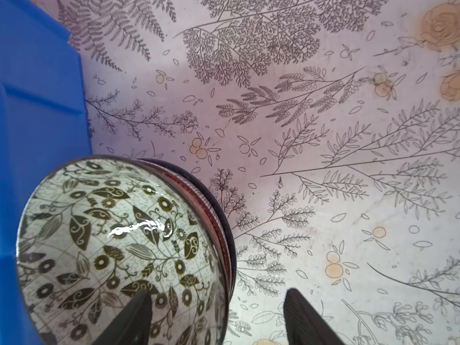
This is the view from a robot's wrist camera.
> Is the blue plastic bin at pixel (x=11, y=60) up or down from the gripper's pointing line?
Up.
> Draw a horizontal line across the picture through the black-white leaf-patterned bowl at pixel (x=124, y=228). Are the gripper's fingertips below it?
Yes.
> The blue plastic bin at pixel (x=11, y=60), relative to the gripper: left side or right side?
Left.
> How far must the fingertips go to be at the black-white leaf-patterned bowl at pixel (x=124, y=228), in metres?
0.085 metres.
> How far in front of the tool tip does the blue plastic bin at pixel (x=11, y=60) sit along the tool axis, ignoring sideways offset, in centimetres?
9.2 centimetres.
